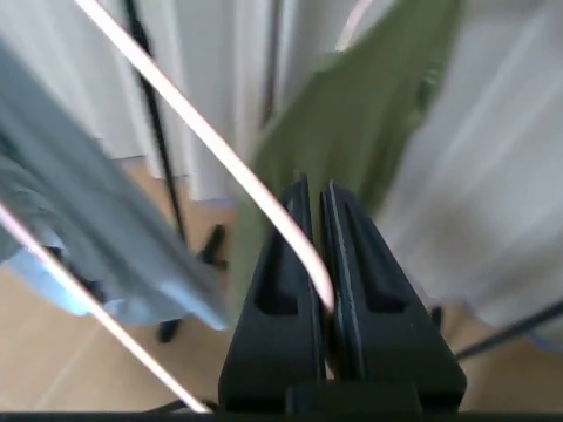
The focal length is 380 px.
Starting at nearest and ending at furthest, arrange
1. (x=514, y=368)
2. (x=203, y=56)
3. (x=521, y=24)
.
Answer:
1. (x=521, y=24)
2. (x=203, y=56)
3. (x=514, y=368)

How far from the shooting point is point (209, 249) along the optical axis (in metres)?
1.170

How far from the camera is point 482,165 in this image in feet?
2.607

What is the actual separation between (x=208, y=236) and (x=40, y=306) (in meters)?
0.504

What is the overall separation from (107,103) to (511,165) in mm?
1008

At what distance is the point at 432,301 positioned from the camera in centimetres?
116.2

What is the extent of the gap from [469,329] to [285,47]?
944 mm

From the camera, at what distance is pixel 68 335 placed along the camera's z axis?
1.040 m

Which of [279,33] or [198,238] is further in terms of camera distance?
[198,238]

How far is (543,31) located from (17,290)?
1.366 meters

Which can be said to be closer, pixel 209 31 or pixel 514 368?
pixel 209 31

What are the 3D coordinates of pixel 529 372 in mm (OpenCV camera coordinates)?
(711, 462, 1069)

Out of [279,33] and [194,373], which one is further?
[194,373]

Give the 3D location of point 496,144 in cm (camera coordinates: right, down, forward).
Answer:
(42.5, -13.1, 74.0)

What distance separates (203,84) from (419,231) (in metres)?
0.686

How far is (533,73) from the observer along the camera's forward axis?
1.991 feet

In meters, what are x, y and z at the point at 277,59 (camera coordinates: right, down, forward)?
(-0.008, -0.302, 0.755)

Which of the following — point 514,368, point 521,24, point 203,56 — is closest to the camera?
point 521,24

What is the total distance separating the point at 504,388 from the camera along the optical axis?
1050 mm

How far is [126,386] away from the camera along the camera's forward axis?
0.995 meters

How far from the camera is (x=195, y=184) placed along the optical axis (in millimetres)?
1192

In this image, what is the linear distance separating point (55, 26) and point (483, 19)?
0.844 m

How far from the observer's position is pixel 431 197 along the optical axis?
3.067ft
